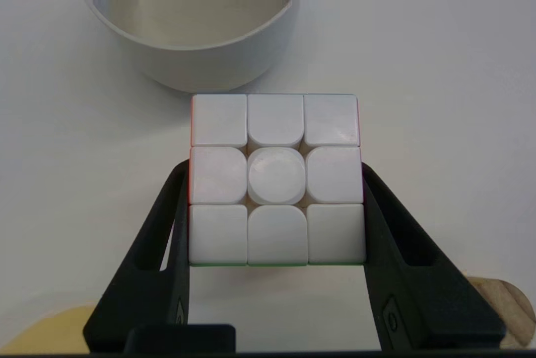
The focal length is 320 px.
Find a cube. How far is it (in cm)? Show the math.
Pixel: (336, 220)
Opposite edges: (335, 204), (337, 264)
Apparent size = √((337 − 335)² + (264 − 204)²) = 60 px
Actual size ≈ 2.0 cm
Distance from the camera = focal length × actual size ÷ apparent size = 320 × 2.0 ÷ 60 = 10.7 cm
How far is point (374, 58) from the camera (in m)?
0.204
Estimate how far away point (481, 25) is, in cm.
20.8
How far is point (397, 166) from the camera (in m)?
0.185
